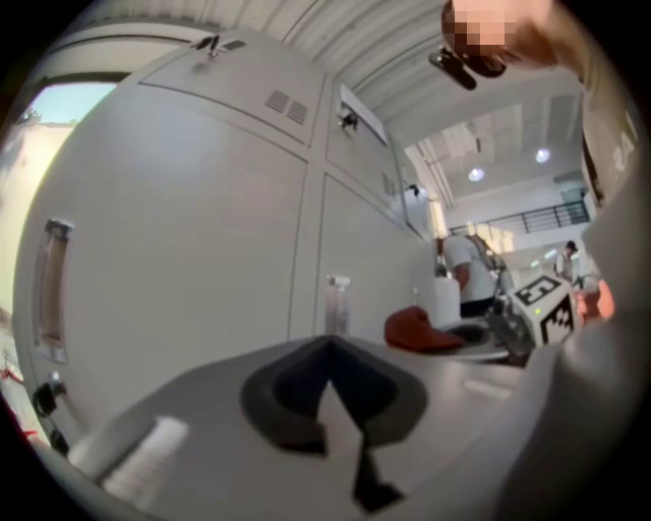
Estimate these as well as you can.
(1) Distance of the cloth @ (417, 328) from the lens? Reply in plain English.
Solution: Depth: 13.2 cm.
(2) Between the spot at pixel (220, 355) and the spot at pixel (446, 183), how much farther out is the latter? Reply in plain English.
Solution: Something like 422.5 cm.
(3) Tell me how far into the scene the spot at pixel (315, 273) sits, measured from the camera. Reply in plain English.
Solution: It's 17.2 cm away.
